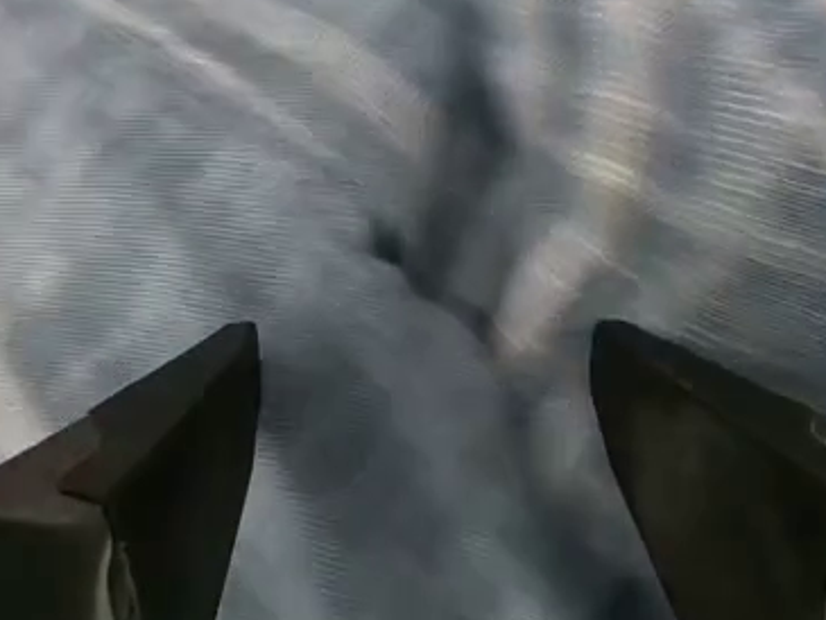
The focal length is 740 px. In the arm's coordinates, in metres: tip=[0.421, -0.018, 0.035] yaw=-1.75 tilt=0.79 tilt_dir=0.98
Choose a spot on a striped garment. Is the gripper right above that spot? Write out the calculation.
Striped garment: pixel (415, 112)
Where the gripper would land: (422, 359)
Gap right in the image ≈ -0.003 m
Gap up in the image ≈ 0.037 m
Image right, in the arm's axes = (cos(yaw), sin(yaw)) = (cos(-1.75), sin(-1.75)) = (-0.178, -0.984)
Image up, in the arm's axes = (-sin(yaw), cos(yaw)) = (0.984, -0.178)
Move = gap right × image right + gap up × image up = -0.003 × (-0.178, -0.984) + 0.037 × (0.984, -0.178) = (0.037, -0.004) m
New position = tip + move = (0.421, -0.018) + (0.037, -0.004) = (0.458, -0.022) m
Length of the move = √(0.037² + (-0.004)²) = 0.037 m
Lined up (within 0.02 m)? 0.037 ≥ 0.02, so no
